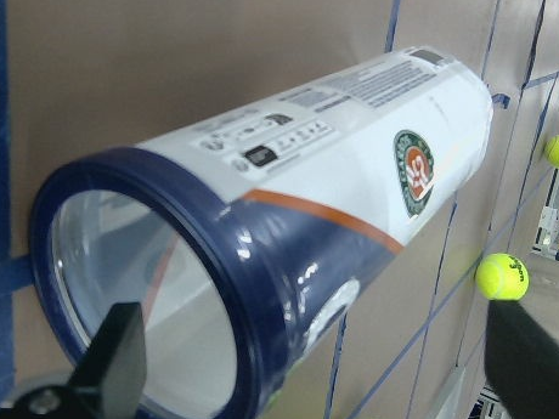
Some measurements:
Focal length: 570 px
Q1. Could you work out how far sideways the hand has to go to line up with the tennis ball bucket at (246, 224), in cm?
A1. 1.7 centimeters to the left.

